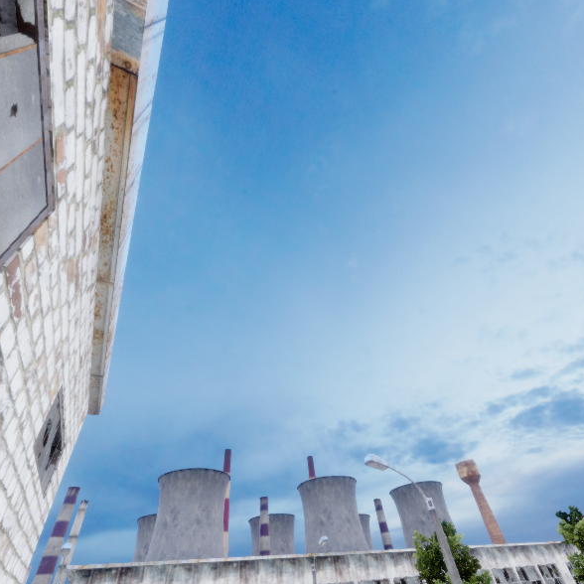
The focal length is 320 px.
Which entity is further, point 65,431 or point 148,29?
point 65,431

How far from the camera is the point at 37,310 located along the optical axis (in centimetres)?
349

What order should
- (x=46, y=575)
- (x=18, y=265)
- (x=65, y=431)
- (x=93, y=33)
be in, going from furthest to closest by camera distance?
(x=46, y=575)
(x=65, y=431)
(x=93, y=33)
(x=18, y=265)

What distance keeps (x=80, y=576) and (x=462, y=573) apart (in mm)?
24561

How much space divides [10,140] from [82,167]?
6.68 ft

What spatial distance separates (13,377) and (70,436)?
5268 mm

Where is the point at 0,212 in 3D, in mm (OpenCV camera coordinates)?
(-4801, -1307, 5289)

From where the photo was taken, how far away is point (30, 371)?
377cm

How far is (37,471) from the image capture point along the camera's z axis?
17.3 feet

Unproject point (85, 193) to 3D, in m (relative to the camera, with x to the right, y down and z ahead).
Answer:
(-2.61, -1.24, 4.07)

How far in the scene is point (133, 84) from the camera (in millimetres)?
3910

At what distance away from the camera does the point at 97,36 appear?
3217 mm

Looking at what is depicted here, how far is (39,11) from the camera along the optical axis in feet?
7.34

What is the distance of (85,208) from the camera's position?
4221 millimetres

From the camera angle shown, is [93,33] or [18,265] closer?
[18,265]

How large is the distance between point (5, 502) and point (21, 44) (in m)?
5.17

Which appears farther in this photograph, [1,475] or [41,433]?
[41,433]

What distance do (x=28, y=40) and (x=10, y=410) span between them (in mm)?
3525

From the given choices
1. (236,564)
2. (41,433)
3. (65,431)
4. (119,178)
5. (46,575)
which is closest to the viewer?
(119,178)

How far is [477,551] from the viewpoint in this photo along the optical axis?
1397 inches

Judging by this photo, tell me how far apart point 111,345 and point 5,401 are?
192 inches

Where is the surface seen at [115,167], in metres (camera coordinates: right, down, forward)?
(-2.49, -1.75, 4.55)

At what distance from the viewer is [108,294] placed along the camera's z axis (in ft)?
20.2
